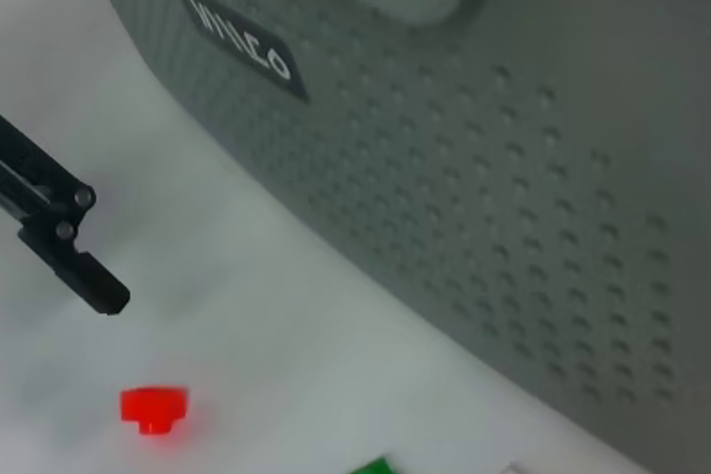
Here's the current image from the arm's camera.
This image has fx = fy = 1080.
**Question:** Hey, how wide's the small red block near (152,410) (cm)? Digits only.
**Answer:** 1.5

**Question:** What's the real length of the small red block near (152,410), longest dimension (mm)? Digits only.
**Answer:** 22

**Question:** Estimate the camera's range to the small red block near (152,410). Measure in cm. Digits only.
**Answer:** 33.5

